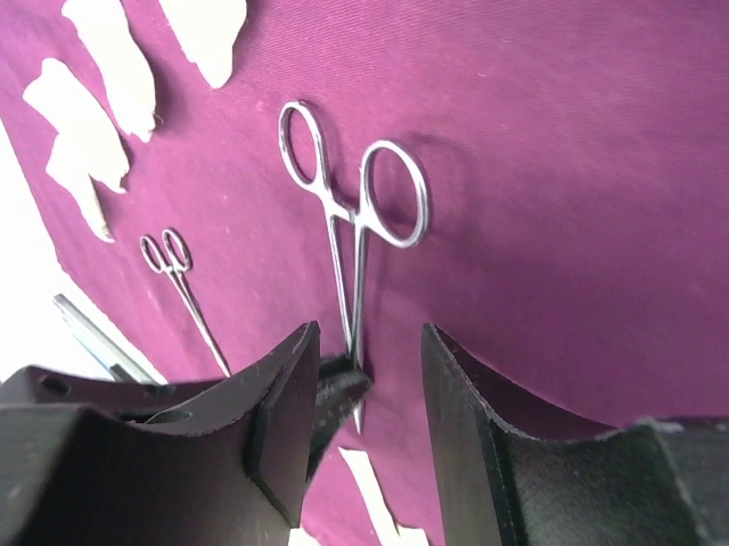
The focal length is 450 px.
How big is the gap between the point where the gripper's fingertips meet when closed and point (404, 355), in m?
0.030

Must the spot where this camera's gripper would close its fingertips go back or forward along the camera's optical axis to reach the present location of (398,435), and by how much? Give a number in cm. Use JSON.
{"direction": "forward", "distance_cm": 5.5}

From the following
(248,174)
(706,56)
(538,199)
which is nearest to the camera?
(706,56)

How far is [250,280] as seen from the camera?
0.232m

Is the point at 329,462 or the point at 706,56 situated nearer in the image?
the point at 706,56

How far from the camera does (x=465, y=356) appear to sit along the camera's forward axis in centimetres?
11.1

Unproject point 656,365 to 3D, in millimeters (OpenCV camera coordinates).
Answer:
(70, 21, 109)

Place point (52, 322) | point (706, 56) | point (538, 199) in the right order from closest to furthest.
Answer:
1. point (706, 56)
2. point (538, 199)
3. point (52, 322)

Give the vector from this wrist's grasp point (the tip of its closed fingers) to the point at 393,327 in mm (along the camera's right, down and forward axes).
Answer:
(9, 0, 21)

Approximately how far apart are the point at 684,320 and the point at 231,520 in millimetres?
101

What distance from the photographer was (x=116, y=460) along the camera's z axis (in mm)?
39

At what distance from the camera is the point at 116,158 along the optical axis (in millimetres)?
266

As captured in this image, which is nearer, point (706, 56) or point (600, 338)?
point (706, 56)

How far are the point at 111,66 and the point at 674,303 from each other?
0.249m

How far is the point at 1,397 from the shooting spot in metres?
0.127

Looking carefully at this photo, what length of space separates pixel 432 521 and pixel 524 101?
0.656ft

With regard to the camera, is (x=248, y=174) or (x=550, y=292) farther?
(x=248, y=174)

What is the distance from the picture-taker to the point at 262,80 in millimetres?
156

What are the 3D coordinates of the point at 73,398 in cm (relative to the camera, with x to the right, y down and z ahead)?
(-9.0, 3.5, 13.2)

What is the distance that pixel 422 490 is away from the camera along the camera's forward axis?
0.702 ft

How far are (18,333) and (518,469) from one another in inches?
32.85

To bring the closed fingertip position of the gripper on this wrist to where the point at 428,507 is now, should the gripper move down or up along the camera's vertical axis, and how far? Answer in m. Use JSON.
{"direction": "down", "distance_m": 0.093}

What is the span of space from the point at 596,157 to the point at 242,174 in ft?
0.468

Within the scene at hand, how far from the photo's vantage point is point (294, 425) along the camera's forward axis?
0.103 m

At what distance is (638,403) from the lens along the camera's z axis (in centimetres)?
11.7

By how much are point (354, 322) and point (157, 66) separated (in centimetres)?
14.3

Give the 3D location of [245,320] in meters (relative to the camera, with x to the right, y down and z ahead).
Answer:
(-0.074, 0.023, 0.258)
